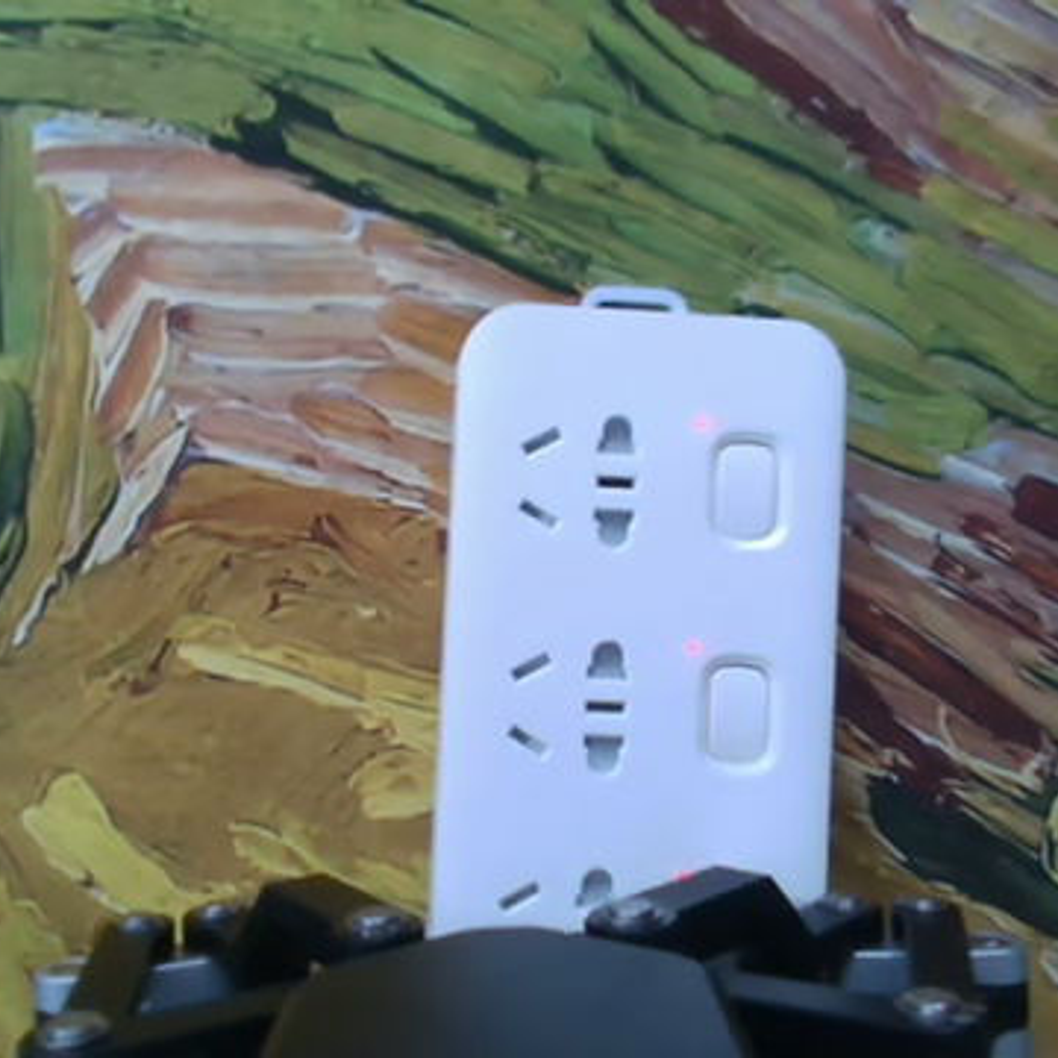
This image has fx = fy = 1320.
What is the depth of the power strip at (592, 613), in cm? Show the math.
True span: about 7.2 cm
Edge pixels: (449, 607), (837, 624)
Apparent span = sqrt((837 - 449)^2 + (624 - 607)^2) = 388 px
Distance from the camera = focal length * true span / apparent span = 1320 * 7.2 / 388 = 24.5 cm
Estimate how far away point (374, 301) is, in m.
0.27
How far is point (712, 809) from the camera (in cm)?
24.5
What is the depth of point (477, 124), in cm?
27.2
